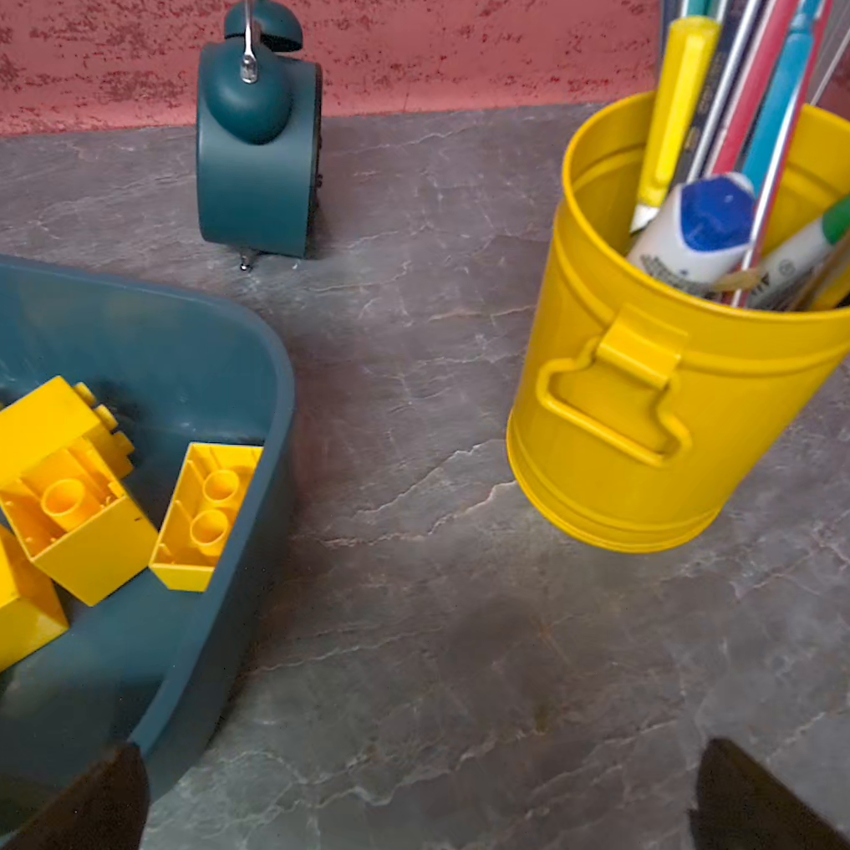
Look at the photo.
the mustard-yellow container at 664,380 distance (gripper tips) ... 10.1cm
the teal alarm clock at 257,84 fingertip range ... 24.5cm
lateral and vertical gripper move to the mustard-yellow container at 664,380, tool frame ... right 6.3cm / up 4.2cm
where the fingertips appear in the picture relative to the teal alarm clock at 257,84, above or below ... below
